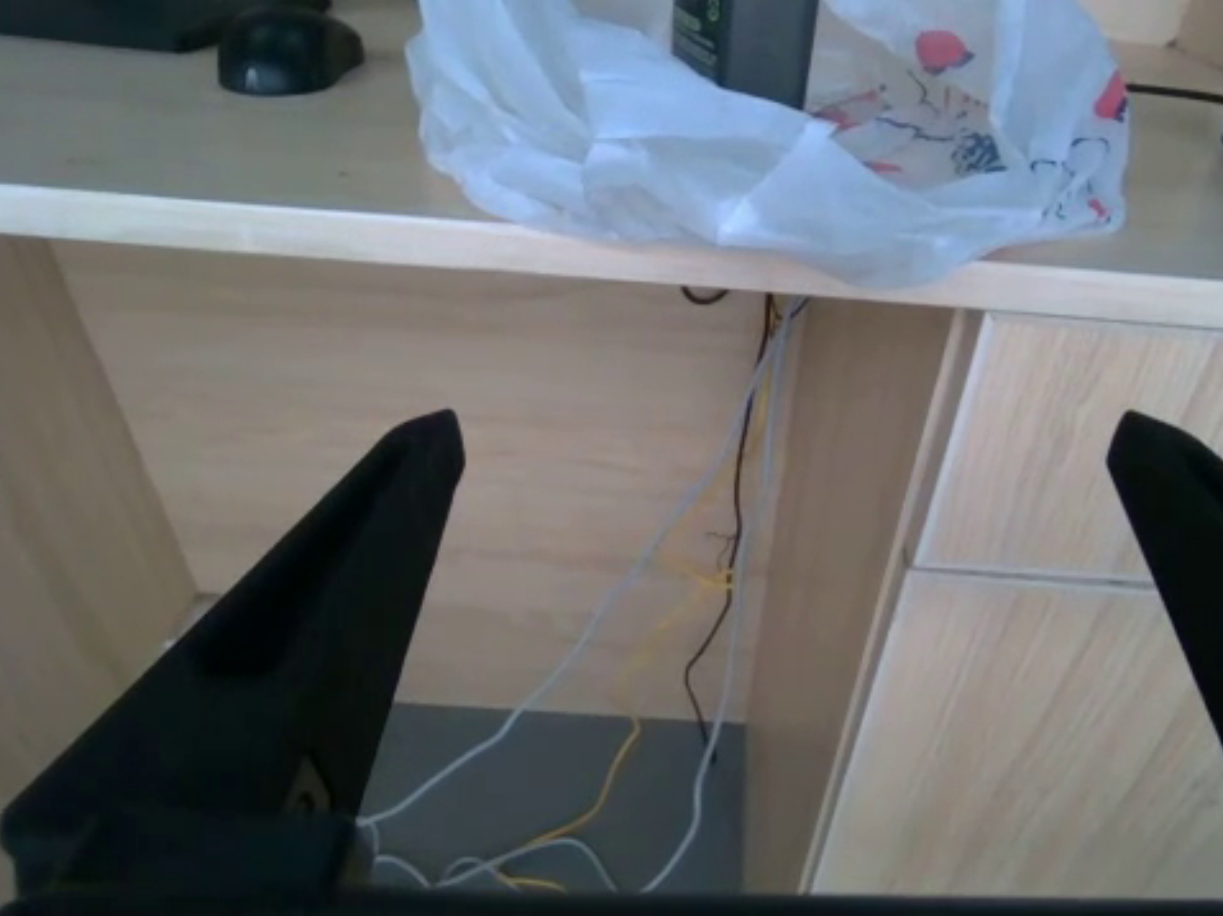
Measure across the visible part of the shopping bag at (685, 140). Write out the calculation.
Physical size: about 28.8 cm
Edge pixels: (420, 140), (1129, 140)
Size in pixels = 1129 - 420 = 709 px
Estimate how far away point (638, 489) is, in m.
0.95
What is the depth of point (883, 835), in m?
0.54
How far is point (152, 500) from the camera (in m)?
0.97
